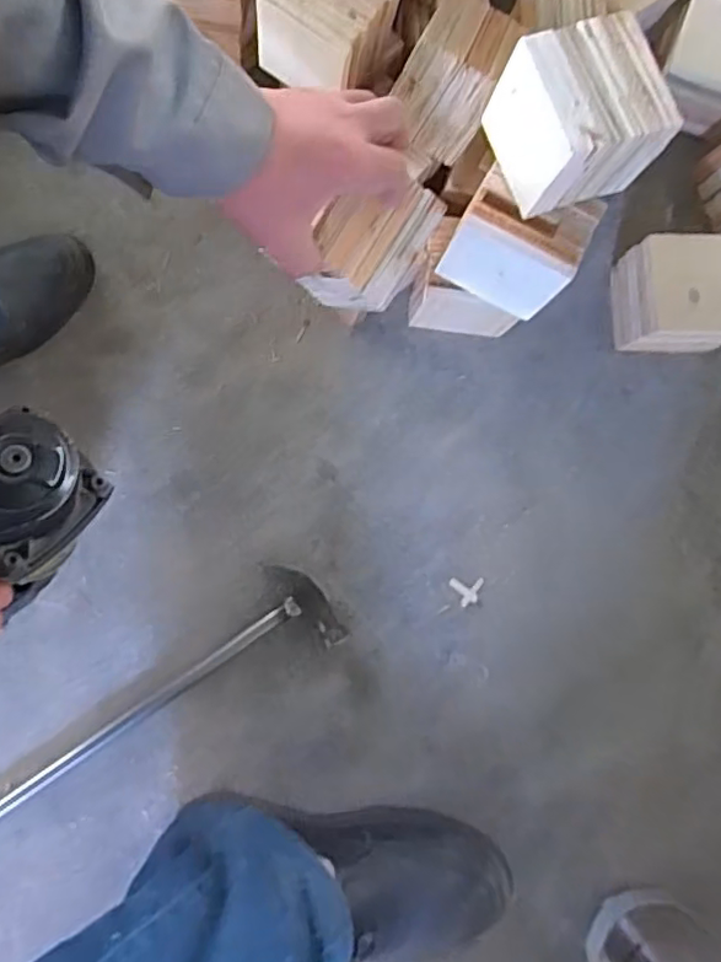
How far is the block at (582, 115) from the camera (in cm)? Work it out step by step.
Endpoints: (490, 149), (665, 81)
Real size ~ 13.5 cm
Apparent size = sqrt((665 - 490)**2 + (149 - 81)**2) = 188 px
Focal length ~ 690 px
Depth = focal length * real size / apparent size = 690 * 13.5 / 188 = 49.5 cm
